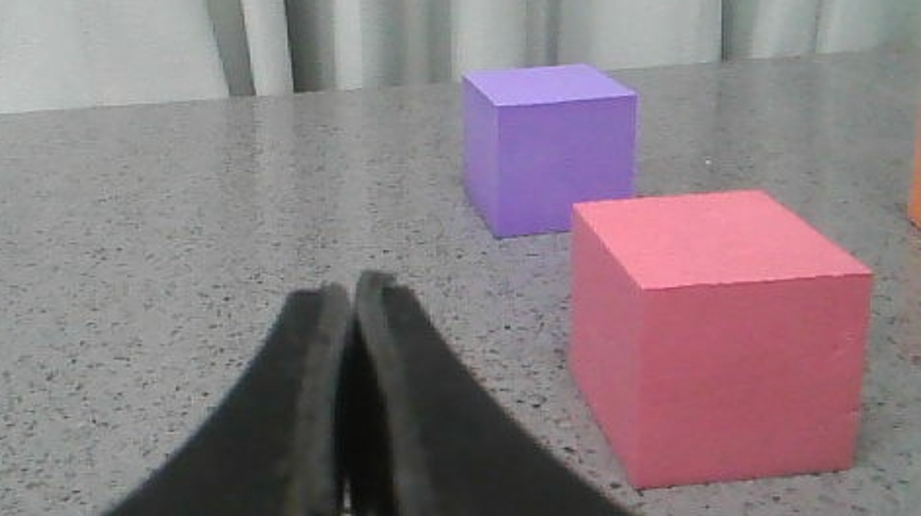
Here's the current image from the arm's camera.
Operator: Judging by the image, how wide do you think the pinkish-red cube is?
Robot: 83 millimeters
